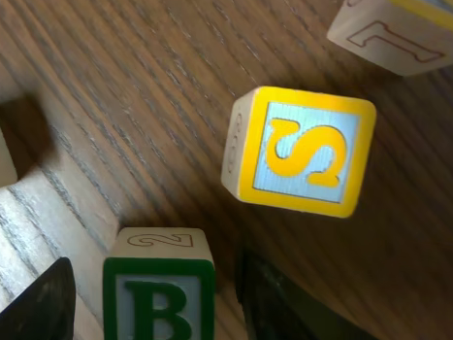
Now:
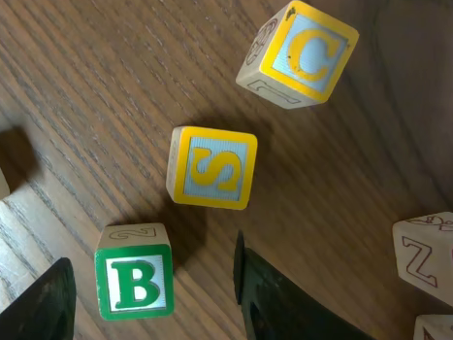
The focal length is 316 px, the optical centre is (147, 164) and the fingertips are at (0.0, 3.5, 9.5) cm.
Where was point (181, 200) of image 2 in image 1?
[249, 198]
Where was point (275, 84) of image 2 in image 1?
[408, 23]
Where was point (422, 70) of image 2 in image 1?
out of view
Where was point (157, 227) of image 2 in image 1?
[195, 235]
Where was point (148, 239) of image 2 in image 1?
[182, 250]
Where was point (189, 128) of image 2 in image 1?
[266, 89]
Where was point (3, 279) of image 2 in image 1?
[5, 288]
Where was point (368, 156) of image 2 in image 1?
out of view
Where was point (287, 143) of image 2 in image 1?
[402, 126]
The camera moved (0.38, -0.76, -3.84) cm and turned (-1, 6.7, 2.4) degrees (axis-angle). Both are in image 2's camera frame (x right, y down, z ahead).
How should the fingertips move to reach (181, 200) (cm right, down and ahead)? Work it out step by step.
Match in image 1: (249, 198)
Lens distortion: small
Corrected for the turn = (249, 198) rotated by (1, -6.7, -2.4) degrees = (211, 188)
Disparity in x = 211 - 181 = 30 px
Pixels from centre = 211 - 147 = 64 px
Depth = (focal length × move right - pixels from centre × move ahead) / disparity = (316 × 0.38 - 64 × (-3.84)) / 30 = (120.08 - (-245.76)) / 30 = 365.84 / 30 = 12.2 cm
Right of the camera = (x - centre x) × depth / focal length = (181 - 147) × 12.2 / 316 = 1.3 cm
Down from the camera = (y - centre y) × depth / focal length = (200 - 164) × 12.2 / 316 = 1.4 cm
Offset = (right, down, depth) - fingertips = (1.3, 1.4, 12.2) - (0.0, 3.5, 9.5) = (1.3, -2.1, 2.7) cm
Would closing now pinch that exact spot? no
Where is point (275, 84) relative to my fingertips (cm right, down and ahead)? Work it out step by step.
Match in image 1: (408, 23)
Lens distortion: small
Corrected for the turn = (408, 23) rotated by (1, -6.7, -2.4) degrees = (347, 19)
Disparity in x = 347 - 275 = 72 px
Pixels from centre = 347 - 147 = 200 px
Depth = (focal length × move right - pixels from centre × move ahead) / disparity = (316 × 0.38 - 200 × (-3.84)) / 72 = (120.08 - (-768)) / 72 = 888.08 / 72 = 12.3 cm
Right of the camera = (x - centre x) × depth / focal length = (275 - 147) × 12.3 / 316 = 5.0 cm
Down from the camera = (y - centre y) × depth / focal length = (84 - 164) × 12.3 / 316 = -3.1 cm
Offset = (right, down, depth) - fingertips = (5.0, -3.1, 12.3) - (0.0, 3.5, 9.5) = (5.0, -6.6, 2.8) cm
Would closing now pinch that exact spot? no
